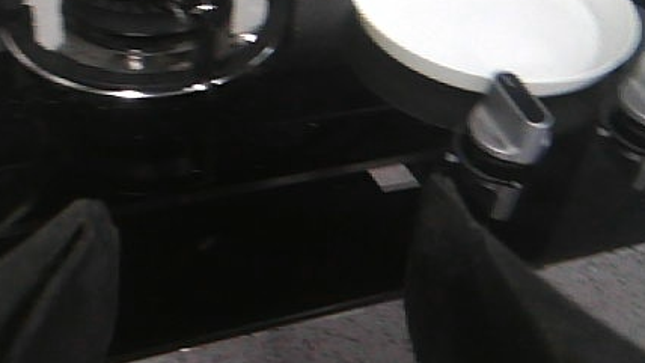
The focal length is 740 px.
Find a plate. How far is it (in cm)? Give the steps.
Pixel: (464, 2)
Edge pixels: (352, 0), (640, 19)
Size in the image = sqrt((640 - 352)^2 + (19 - 0)^2) = 289 px
Physical size ≈ 17.9 cm
Depth = focal length * physical size / size in the image = 740 * 17.9 / 289 = 45.8 cm
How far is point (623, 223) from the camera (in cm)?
36.9
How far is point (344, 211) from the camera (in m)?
0.362
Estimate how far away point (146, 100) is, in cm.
41.5
